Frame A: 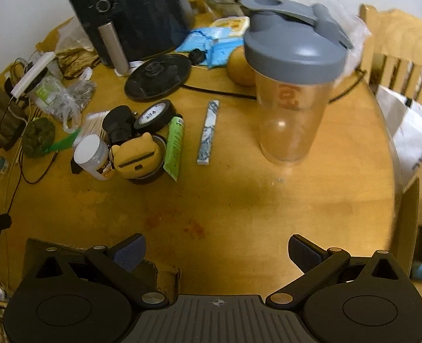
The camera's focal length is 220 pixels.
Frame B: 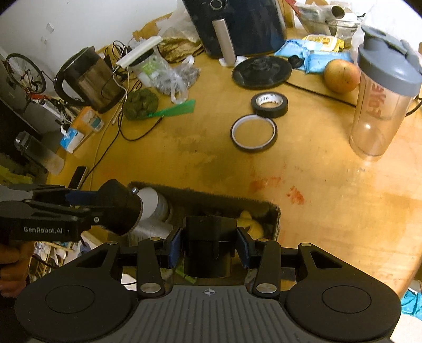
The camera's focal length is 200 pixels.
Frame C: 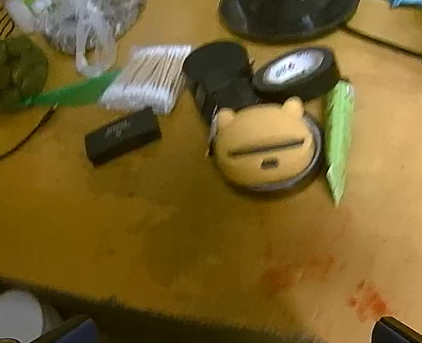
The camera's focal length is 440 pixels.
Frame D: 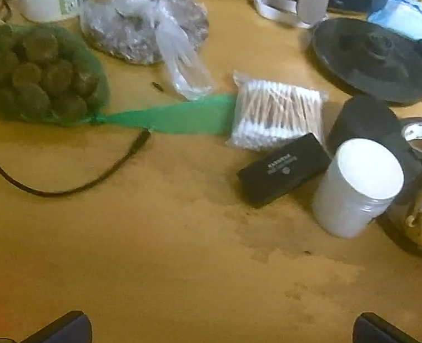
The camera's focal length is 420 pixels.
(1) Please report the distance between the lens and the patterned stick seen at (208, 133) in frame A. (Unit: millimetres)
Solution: 324 millimetres.
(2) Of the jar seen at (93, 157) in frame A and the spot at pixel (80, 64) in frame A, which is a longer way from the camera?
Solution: The spot at pixel (80, 64) in frame A.
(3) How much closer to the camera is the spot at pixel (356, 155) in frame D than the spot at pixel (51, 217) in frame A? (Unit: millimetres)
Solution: 67 millimetres.
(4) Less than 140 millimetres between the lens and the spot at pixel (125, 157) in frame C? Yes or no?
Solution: No.
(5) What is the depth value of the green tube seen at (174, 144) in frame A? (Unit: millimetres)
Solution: 301 millimetres.
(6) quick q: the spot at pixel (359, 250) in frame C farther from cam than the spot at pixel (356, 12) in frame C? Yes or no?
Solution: No.
